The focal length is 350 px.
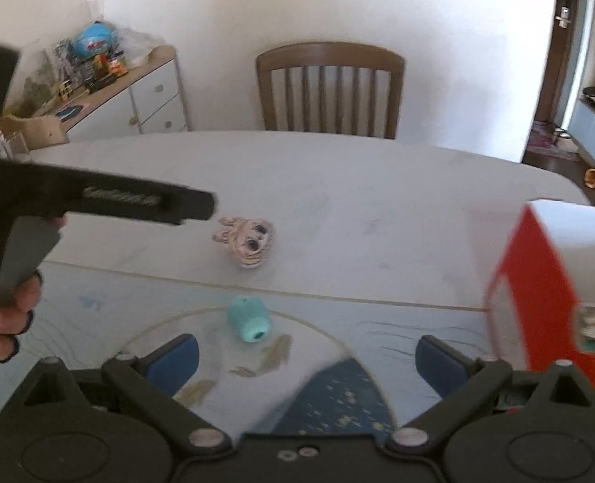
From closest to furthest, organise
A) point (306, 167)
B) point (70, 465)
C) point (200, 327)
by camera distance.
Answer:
point (70, 465) < point (200, 327) < point (306, 167)

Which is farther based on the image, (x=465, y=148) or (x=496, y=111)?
(x=465, y=148)

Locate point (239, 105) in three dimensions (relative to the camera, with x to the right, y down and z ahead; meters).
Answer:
(-0.214, -0.496, 1.178)

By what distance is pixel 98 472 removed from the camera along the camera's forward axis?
4.0 cm

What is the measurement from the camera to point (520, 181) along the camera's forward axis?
406 millimetres

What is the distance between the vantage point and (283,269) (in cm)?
31.6

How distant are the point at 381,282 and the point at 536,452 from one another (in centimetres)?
25.8

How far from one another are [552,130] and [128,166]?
3.028 metres

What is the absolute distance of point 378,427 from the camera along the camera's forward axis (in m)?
0.204

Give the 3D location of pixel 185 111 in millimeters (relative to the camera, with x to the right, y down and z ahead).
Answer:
(-430, -501, 1207)

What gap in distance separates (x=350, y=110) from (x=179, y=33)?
2.179 ft

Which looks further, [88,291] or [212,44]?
[212,44]

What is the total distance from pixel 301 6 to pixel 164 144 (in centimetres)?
72.5

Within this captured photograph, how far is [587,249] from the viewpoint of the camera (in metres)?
0.214

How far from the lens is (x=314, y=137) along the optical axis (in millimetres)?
501

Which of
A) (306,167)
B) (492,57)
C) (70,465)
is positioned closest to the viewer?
(70,465)

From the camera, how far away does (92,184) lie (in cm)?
14.1

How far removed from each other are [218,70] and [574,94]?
270.6 cm

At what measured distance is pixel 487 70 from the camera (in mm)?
921

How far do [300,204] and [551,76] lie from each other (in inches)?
118.07

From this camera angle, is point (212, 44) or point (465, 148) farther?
point (465, 148)

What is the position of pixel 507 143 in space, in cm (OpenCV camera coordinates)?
(77.9, -37.7, 108.2)

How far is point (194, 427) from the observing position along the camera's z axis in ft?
0.192
